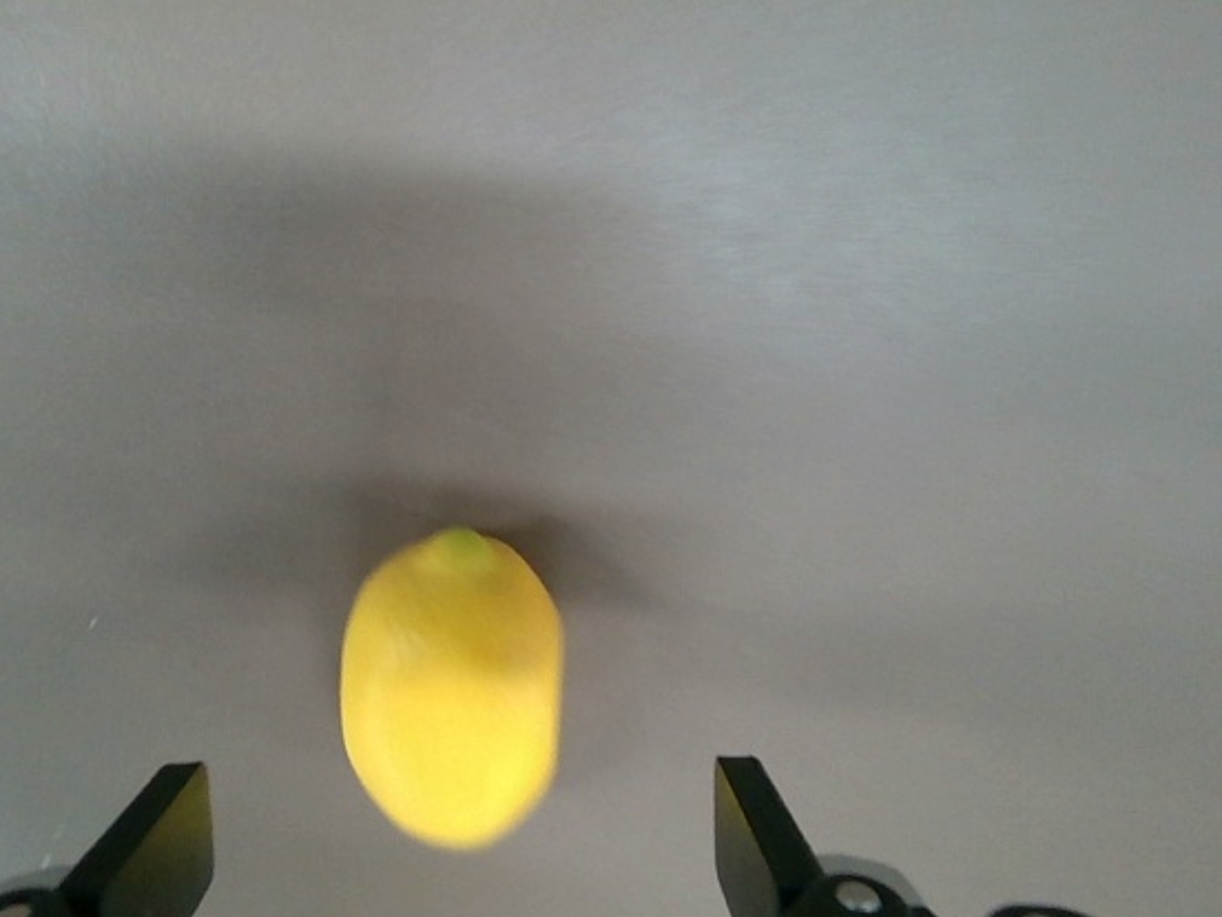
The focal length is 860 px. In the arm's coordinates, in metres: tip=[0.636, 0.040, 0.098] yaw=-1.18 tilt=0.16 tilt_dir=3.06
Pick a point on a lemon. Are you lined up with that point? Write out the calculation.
Lemon: pixel (452, 652)
Where the gripper would land: (489, 647)
Error right in the image ≈ -0.009 m
Error up in the image ≈ 0.000 m
Image right, in the arm's axes = (cos(yaw), sin(yaw)) = (cos(-1.18), sin(-1.18)) = (0.381, -0.925)
Image up, in the arm's axes = (-sin(yaw), cos(yaw)) = (0.925, 0.381)
Move = error right · image right + error up · image up = -0.009 · (0.381, -0.925) + 0.000 · (0.925, 0.381) = (-0.003, 0.008) m
Target = tip + move = (0.636, 0.040) + (-0.003, 0.008) = (0.633, 0.048) m
Length of the move = √((-0.003)² + 0.008²) = 0.009 m
Lined up (within 0.02 m)? 0.009 < 0.02, so yes
